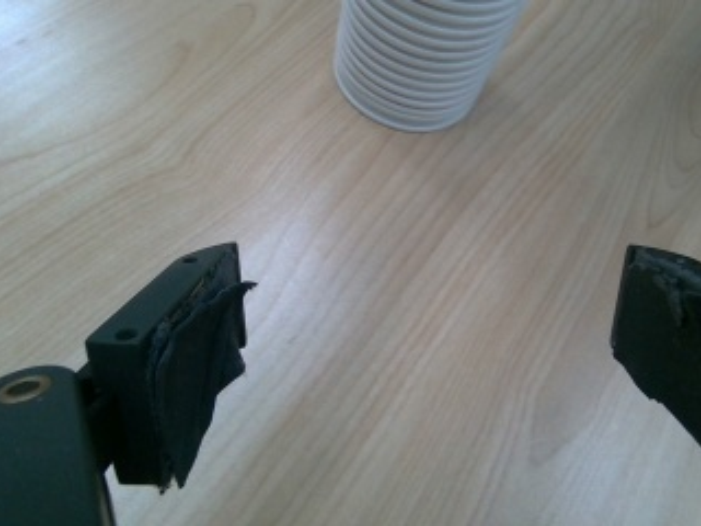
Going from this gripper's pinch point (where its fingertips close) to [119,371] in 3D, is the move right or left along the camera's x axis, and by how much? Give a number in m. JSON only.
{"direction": "left", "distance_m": 0.049}

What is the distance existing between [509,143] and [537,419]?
127 mm

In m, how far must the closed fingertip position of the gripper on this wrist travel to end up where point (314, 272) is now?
0.076

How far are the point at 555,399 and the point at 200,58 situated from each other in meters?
0.209

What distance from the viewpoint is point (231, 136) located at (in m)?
0.203

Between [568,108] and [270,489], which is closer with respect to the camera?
[270,489]

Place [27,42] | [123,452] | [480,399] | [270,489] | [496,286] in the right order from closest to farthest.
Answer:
[123,452], [270,489], [480,399], [496,286], [27,42]

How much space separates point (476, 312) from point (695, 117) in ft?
0.613

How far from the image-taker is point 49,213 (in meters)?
0.178

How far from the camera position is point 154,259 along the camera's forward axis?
0.176m

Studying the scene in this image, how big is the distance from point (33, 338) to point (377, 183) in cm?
13.6

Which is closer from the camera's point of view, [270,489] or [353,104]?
[270,489]

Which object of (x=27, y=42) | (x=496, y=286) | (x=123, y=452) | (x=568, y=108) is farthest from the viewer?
(x=568, y=108)

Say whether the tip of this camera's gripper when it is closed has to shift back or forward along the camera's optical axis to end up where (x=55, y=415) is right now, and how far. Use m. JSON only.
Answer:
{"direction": "back", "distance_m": 0.051}

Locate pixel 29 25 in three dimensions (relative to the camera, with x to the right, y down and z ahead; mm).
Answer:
(-139, -104, 214)

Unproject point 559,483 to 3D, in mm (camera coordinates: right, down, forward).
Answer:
(72, 76, 159)

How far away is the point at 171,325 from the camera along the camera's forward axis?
0.072 meters

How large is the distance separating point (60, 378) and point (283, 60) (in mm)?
193

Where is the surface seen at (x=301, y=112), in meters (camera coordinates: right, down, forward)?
(-0.022, -0.067, 0.213)

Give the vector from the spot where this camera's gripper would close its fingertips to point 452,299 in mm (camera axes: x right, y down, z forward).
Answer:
(23, 8, 72)

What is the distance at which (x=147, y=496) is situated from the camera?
5.67 inches

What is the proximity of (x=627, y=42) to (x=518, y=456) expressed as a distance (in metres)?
0.250

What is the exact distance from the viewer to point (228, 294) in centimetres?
8.6

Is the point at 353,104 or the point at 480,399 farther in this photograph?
the point at 353,104

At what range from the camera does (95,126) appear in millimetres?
196

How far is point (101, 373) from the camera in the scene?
6.7 centimetres

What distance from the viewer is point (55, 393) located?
64 mm
